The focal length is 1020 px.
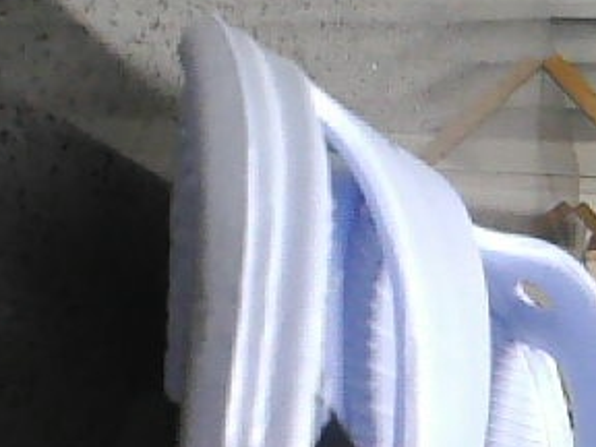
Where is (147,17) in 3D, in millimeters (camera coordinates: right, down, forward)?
(-34, -47, 228)

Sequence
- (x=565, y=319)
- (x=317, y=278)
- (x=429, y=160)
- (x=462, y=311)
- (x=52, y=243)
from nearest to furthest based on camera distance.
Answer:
(x=317, y=278) → (x=462, y=311) → (x=52, y=243) → (x=565, y=319) → (x=429, y=160)

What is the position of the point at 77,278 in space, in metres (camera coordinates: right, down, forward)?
(-0.046, 0.011, 0.209)

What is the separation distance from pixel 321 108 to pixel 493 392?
0.407 feet

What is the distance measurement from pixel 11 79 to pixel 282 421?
0.109m

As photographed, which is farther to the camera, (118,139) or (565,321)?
(565,321)

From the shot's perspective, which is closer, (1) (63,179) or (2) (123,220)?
(1) (63,179)

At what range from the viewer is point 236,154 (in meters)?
0.107

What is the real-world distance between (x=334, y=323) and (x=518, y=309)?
10.9cm

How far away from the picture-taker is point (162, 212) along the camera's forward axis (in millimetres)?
243

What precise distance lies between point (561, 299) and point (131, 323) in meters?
0.103

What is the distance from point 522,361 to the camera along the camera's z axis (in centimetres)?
25.2

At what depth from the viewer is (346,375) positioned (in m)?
0.157

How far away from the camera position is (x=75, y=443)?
213 millimetres

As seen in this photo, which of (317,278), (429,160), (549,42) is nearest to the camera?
(317,278)

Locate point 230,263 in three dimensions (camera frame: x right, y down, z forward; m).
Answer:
(-0.007, 0.004, 0.100)

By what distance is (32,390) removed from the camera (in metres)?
0.196

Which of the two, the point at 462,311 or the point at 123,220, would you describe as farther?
the point at 123,220

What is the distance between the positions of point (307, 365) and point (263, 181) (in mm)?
20

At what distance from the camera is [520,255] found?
0.790 feet

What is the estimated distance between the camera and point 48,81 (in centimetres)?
19.3

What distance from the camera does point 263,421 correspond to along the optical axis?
9.5 cm
